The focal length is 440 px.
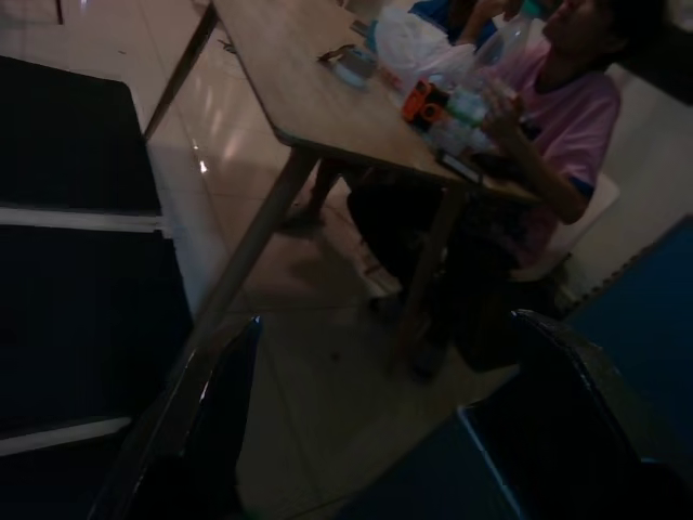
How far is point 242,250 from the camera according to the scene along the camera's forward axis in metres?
0.86

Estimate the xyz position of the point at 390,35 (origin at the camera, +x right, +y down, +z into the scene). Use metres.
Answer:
(0.104, -0.519, 1.024)

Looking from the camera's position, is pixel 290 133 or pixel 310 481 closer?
pixel 290 133

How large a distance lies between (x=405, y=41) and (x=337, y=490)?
102.5 cm

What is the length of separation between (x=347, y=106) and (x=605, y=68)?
726 mm

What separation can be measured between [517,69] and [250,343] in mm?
1295

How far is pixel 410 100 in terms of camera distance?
3.195 feet

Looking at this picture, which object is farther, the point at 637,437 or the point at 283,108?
the point at 283,108

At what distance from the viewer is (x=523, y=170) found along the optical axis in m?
1.06

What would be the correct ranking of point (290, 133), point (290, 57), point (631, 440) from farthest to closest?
point (290, 57) → point (290, 133) → point (631, 440)

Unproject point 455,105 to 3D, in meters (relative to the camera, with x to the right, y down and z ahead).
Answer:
(0.233, -0.320, 0.930)

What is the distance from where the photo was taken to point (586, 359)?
0.09m

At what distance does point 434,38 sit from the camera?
1001 mm

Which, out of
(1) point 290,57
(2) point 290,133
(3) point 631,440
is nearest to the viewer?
(3) point 631,440

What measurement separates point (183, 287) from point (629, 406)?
1274mm

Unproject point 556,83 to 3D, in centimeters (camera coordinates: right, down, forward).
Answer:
(55.7, -45.5, 115.1)

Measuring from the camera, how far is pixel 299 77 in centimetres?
88.0

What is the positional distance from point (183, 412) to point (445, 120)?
0.96m

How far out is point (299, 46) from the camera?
1.05 metres

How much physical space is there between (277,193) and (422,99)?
0.39 meters

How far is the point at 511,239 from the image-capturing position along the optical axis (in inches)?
48.53

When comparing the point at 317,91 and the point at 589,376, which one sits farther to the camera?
the point at 317,91

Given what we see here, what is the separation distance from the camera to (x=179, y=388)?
0.08m
